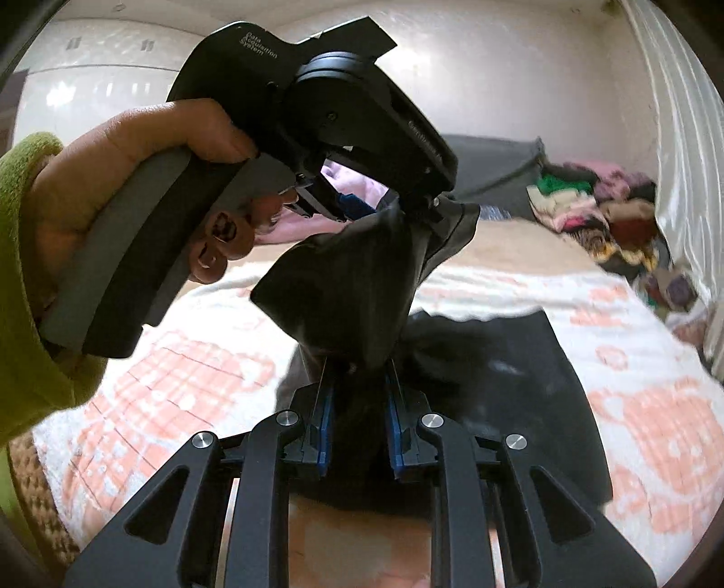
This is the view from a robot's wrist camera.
* **lens-to-point (x=374, y=317) distance:** 11.6 centimetres.
* **point (x=265, y=116) → point (x=190, y=362) length:** 34.9 centimetres.
* **closest between point (x=190, y=362) and point (x=437, y=291):** Point (x=190, y=362).
* **farther item, point (x=265, y=116) vs point (x=506, y=289):** Point (x=506, y=289).
* **viewer distance to point (x=171, y=423):** 21.5 centimetres.
* **camera-to-point (x=135, y=305) distance:** 7.7 centimetres.
